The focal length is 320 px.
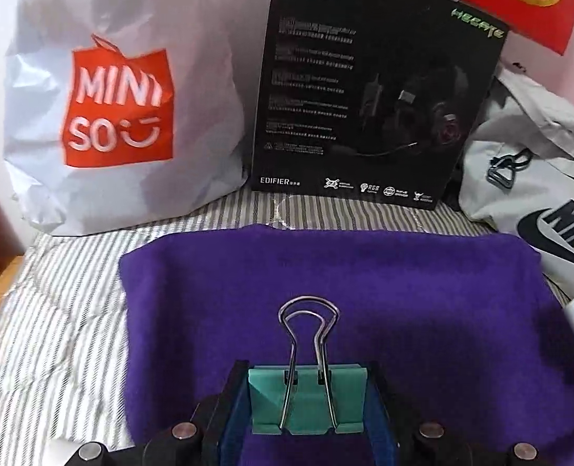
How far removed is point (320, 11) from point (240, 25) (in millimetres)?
70

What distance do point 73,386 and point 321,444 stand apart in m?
0.165

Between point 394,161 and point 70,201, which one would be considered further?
point 394,161

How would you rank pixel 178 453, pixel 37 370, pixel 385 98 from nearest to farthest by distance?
pixel 178 453 → pixel 37 370 → pixel 385 98

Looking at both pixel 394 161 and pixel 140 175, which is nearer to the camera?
pixel 140 175

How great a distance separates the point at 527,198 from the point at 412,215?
13.4 cm

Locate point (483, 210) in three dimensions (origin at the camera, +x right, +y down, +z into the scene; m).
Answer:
(0.220, -0.034, 0.317)

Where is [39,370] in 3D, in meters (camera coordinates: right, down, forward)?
(-0.179, 0.087, 0.164)

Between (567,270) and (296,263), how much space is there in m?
0.295

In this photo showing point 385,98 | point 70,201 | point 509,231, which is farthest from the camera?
point 509,231

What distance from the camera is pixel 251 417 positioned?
9.8 cm

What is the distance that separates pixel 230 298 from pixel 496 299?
0.232m

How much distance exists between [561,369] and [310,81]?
1.091 ft

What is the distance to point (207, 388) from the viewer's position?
0.558ft

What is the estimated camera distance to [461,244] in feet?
0.824

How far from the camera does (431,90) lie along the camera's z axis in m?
0.253

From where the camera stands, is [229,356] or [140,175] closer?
[229,356]

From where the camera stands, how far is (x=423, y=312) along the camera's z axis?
22.8 cm

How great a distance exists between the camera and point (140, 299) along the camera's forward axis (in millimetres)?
181

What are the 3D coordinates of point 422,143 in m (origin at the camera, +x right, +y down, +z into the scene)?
(0.131, -0.092, 0.292)

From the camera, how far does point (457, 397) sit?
6.89 inches

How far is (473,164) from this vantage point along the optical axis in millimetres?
310

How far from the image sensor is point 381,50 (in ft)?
0.760
